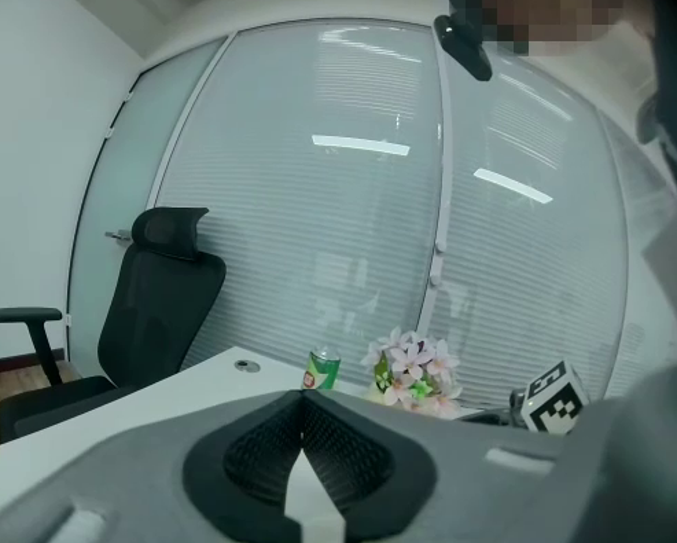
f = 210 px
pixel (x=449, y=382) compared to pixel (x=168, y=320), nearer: Pixel (x=449, y=382)
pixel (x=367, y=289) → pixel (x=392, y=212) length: 244 millimetres
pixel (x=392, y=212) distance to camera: 628 millimetres
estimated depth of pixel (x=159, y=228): 514 millimetres
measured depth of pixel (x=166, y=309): 464 millimetres
